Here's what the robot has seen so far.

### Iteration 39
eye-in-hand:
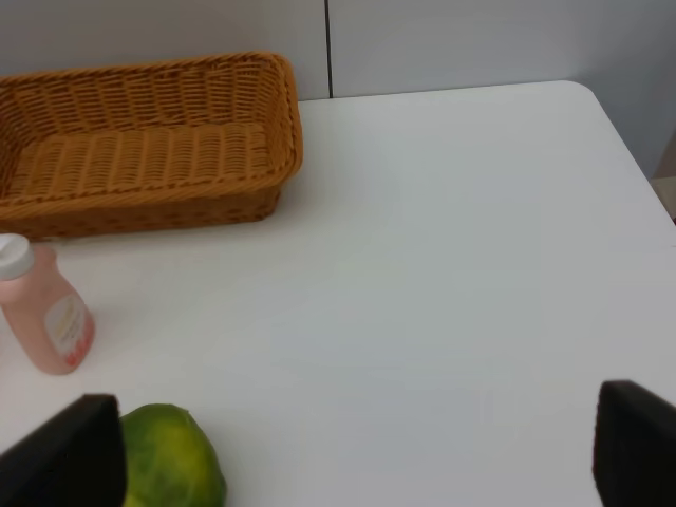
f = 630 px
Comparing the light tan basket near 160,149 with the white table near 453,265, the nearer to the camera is the white table.

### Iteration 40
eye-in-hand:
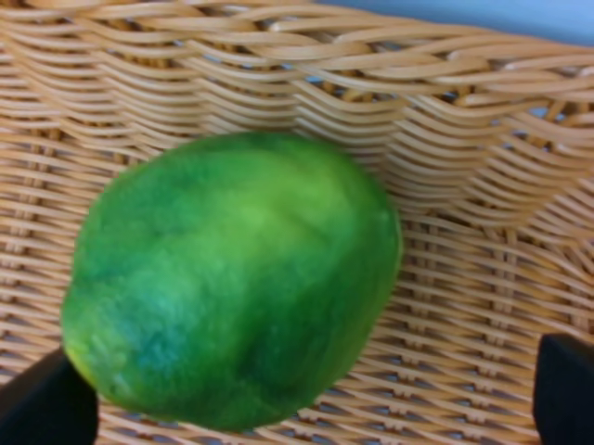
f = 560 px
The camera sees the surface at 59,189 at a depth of 6.8 inches.
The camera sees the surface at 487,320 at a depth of 6.9 inches.
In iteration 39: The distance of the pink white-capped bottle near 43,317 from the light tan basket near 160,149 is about 9.8 inches.

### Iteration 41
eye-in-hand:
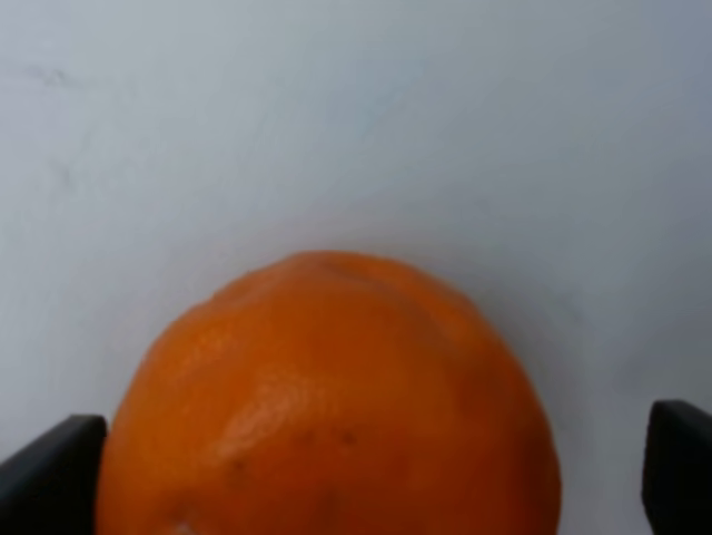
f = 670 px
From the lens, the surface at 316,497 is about 3.3 inches away.
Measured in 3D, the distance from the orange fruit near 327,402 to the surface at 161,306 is 2.4 inches.
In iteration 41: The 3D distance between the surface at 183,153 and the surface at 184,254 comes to 0.8 inches.
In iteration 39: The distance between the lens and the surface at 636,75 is 26.5 inches.
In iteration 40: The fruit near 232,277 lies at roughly 4.0 inches from the camera.
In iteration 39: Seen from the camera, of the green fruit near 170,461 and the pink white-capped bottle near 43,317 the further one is the pink white-capped bottle.
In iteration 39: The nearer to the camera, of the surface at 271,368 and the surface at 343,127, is the surface at 271,368.
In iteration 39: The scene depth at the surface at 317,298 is 19.2 inches.
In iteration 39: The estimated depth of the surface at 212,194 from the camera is 18.9 inches.
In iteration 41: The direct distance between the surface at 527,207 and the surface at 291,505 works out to 3.0 inches.
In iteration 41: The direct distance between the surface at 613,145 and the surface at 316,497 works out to 3.5 inches.
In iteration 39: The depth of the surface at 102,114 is 24.5 inches.
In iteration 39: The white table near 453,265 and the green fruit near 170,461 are 10.4 inches apart.
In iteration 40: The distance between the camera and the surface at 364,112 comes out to 5.3 inches.
